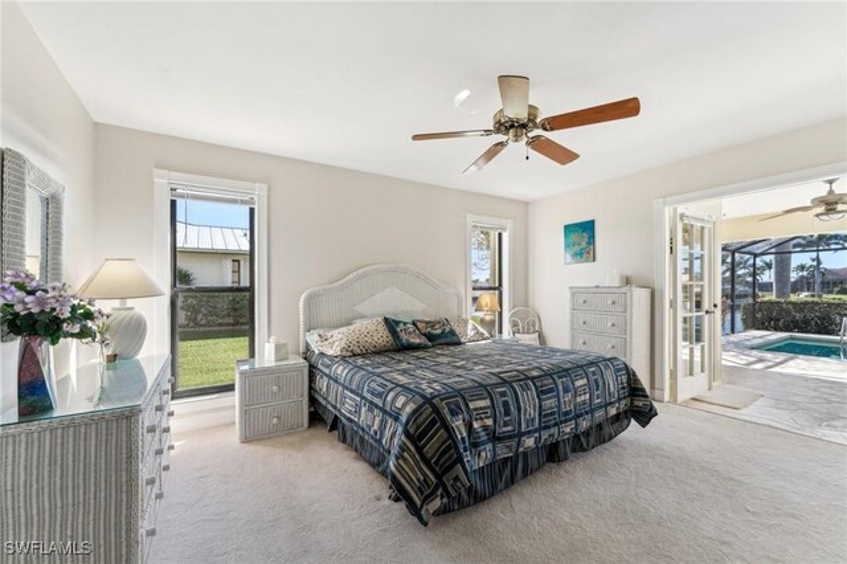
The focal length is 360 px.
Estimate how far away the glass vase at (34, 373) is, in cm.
131.8
